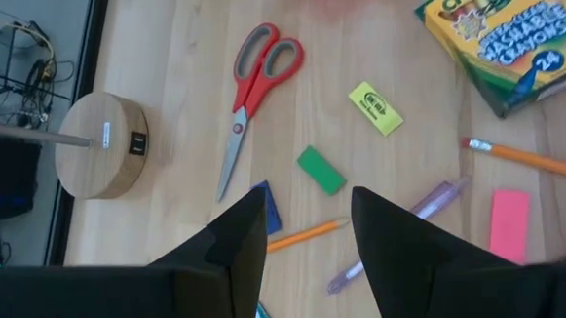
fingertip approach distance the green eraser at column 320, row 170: 160 millimetres.
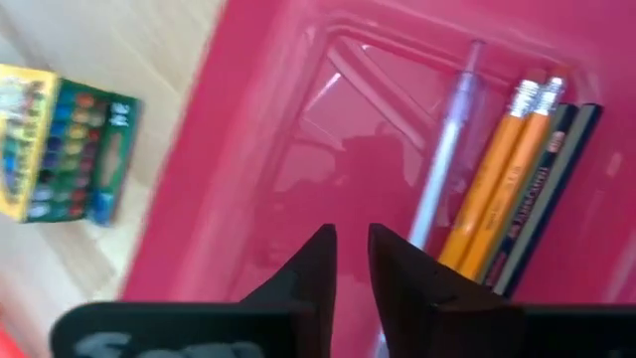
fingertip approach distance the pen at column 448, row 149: 27 millimetres.
